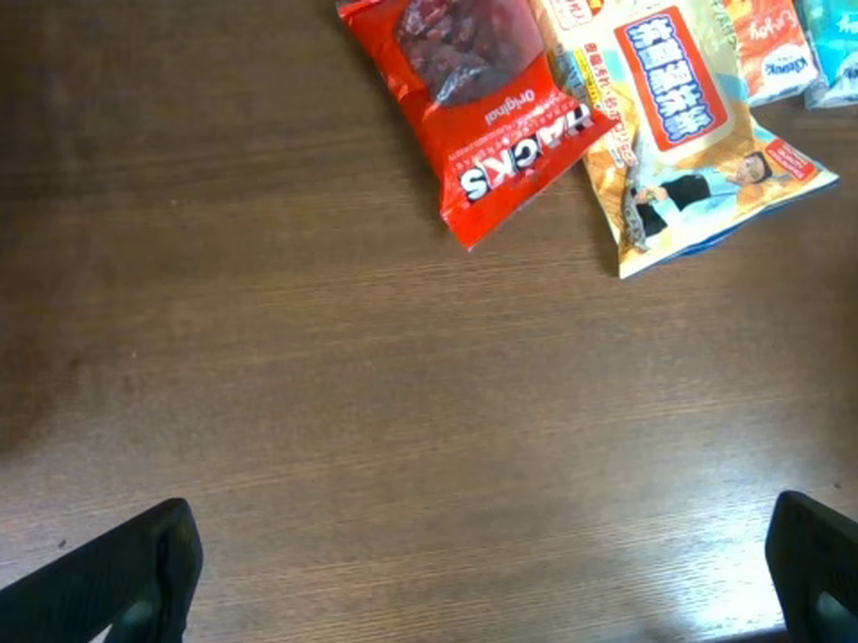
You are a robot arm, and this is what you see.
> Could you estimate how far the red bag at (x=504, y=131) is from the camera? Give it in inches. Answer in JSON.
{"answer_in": 13.0}
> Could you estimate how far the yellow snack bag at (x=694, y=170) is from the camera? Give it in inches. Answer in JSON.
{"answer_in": 13.6}
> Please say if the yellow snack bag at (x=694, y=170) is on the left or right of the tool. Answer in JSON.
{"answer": "right"}
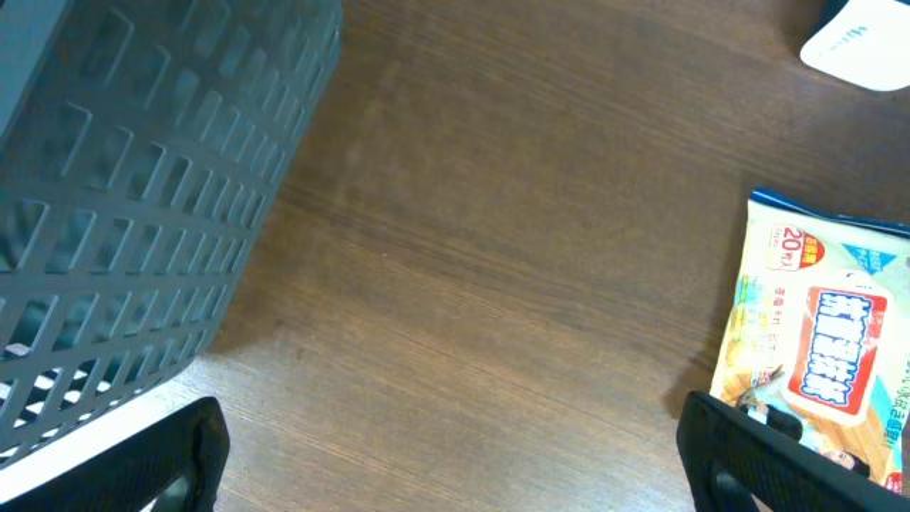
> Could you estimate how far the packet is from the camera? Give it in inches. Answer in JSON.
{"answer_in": 14.0}
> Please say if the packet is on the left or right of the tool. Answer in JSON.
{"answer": "right"}
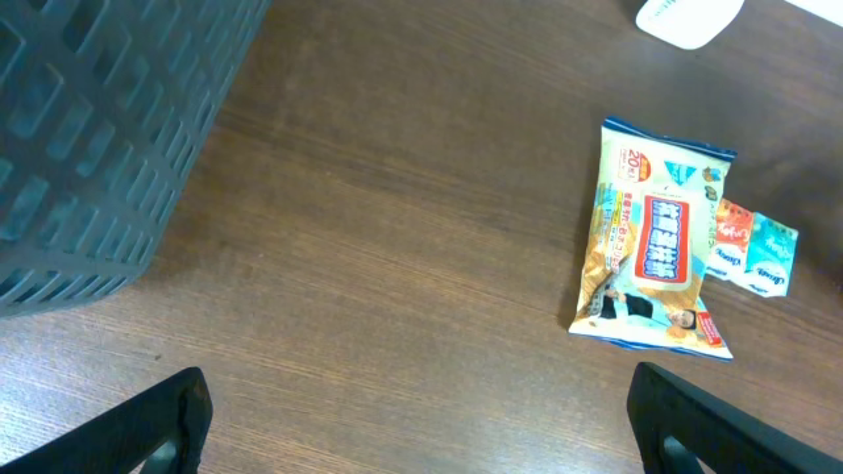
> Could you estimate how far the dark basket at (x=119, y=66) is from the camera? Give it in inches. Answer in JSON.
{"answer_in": 7.3}
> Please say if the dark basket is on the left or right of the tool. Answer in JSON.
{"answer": "left"}
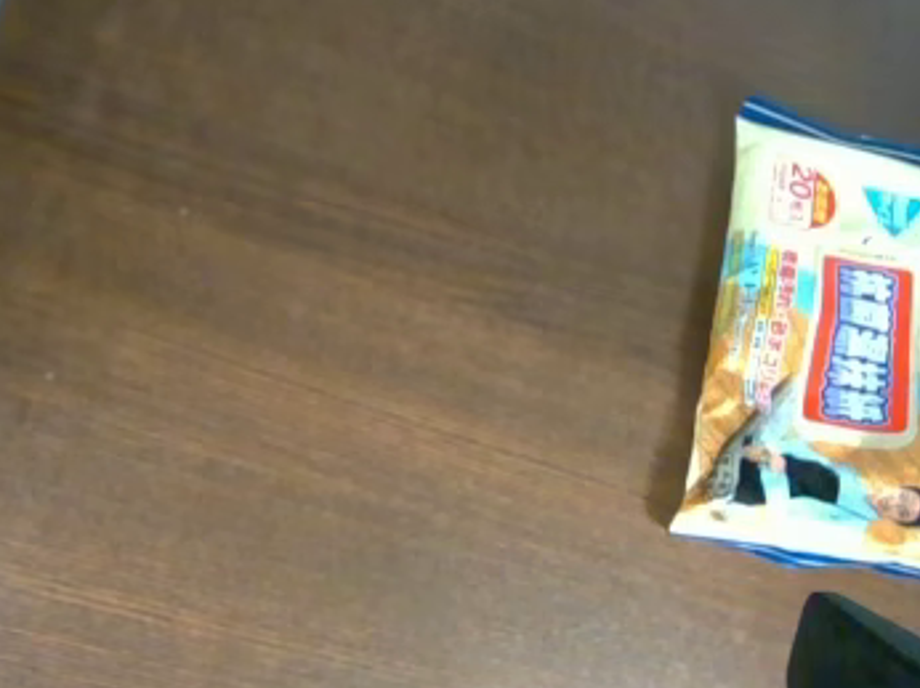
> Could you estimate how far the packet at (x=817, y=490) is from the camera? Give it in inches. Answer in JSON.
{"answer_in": 15.0}
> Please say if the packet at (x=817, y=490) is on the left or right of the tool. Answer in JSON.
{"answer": "right"}
